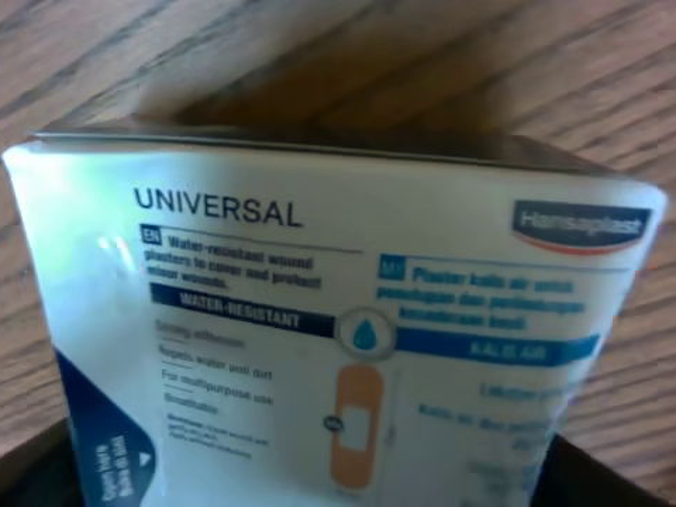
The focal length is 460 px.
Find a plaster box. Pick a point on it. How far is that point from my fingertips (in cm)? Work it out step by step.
Where the fingertips would meet: at (292, 419), depth ≈ 9.5 cm
Plaster box: at (326, 324), depth ≈ 5.6 cm
Forward = object depth - fingertip depth = 5.6 - 9.5 = -3.9 cm
Right of the fingertips ≈ 0.4 cm
Down from the fingertips ≈ -2.6 cm
Straight-line distance = sqrt(forward^2 + right^2 + down^2) = sqrt((-3.9)^2 + 0.4^2 + (-2.6)^2) = 4.7 cm
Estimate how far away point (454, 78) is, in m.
0.089
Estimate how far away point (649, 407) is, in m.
0.117
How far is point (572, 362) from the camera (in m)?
0.052
